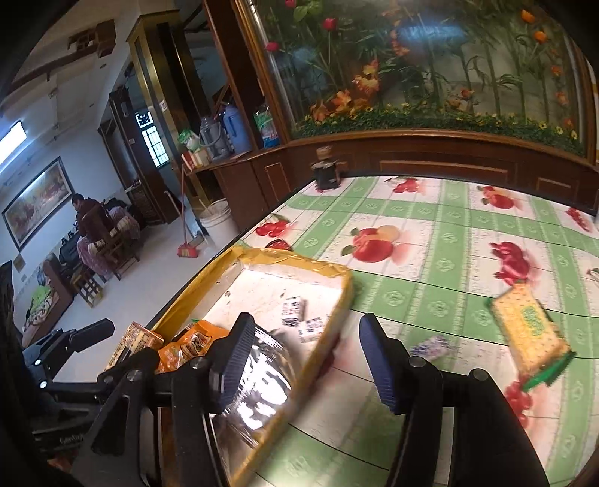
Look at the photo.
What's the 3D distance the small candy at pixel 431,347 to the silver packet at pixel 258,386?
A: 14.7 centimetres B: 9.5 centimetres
A
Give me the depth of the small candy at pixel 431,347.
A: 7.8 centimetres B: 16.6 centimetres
B
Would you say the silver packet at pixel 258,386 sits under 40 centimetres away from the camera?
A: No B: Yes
B
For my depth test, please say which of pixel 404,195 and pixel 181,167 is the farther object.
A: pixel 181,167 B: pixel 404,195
A
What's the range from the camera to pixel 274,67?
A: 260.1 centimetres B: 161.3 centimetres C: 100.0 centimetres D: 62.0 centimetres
C
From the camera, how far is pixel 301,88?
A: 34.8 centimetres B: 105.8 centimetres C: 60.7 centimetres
B
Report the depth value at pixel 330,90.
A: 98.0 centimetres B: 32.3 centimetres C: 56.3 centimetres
A
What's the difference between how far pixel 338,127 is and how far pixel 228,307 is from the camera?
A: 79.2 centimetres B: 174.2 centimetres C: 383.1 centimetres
A
